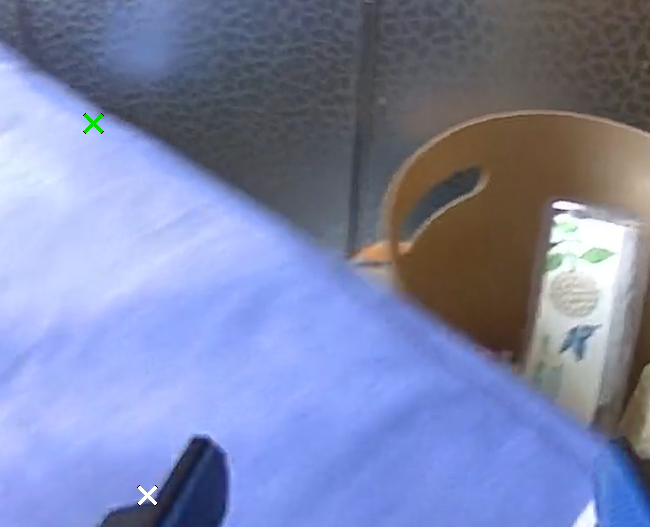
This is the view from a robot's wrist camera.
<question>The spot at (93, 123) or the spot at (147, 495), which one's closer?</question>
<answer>The spot at (147, 495).</answer>
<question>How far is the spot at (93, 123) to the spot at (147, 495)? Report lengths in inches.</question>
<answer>Around 6.5in.</answer>
